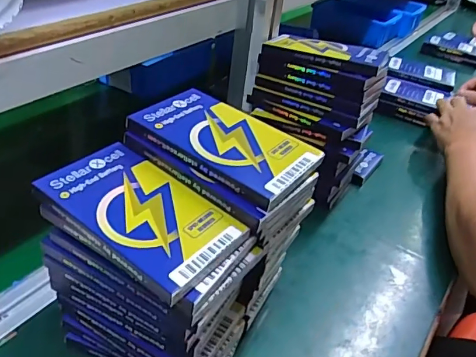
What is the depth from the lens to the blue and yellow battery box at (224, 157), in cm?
35.5
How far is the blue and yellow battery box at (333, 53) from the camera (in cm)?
53.3
